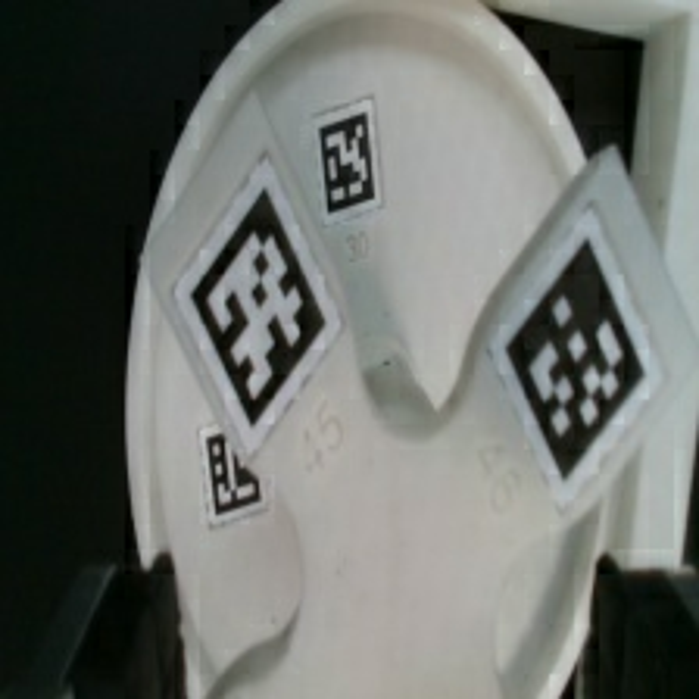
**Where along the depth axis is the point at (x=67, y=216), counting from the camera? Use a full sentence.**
The distance from the camera to the point at (x=67, y=216) is 8.4 in.

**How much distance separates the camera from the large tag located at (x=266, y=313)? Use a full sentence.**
The z-distance from the camera to the large tag located at (x=266, y=313) is 3.9 in.

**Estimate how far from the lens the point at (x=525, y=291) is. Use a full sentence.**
Measured from the camera, the point at (x=525, y=291) is 3.9 in away.

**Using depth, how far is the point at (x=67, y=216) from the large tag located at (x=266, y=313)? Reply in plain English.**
Straight-line distance, the point at (x=67, y=216) to the large tag located at (x=266, y=313): 6.2 in.

